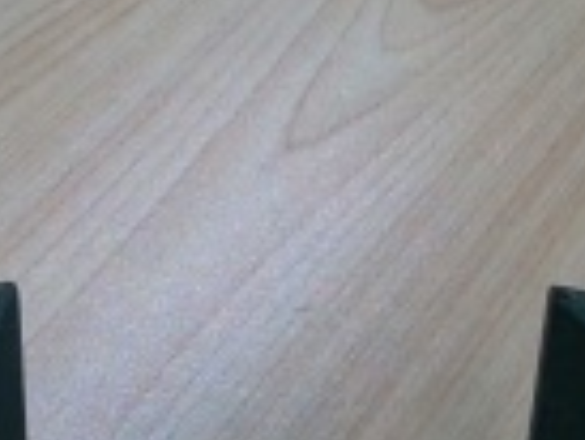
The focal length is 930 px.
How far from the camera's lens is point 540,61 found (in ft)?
0.58

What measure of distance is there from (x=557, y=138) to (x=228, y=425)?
0.257 ft

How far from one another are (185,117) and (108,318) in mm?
44

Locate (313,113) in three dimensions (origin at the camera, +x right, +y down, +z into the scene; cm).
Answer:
(0.3, -1.9, 16.7)

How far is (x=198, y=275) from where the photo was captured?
0.14 meters

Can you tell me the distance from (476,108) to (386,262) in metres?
0.04

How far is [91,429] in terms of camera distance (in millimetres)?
126

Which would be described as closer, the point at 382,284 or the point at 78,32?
the point at 382,284

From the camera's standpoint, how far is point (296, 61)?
6.92 inches

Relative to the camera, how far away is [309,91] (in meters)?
0.17

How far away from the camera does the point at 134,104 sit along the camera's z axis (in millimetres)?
167

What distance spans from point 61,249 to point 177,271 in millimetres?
19

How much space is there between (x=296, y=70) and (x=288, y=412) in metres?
0.07

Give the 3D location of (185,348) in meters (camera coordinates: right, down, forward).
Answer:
(-0.016, 0.019, 0.135)

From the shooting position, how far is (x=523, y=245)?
5.94 inches

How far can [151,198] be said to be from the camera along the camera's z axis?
15.3cm

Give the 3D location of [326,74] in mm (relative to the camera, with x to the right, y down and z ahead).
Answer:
(6, -26, 174)

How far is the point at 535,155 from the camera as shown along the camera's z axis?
163 millimetres
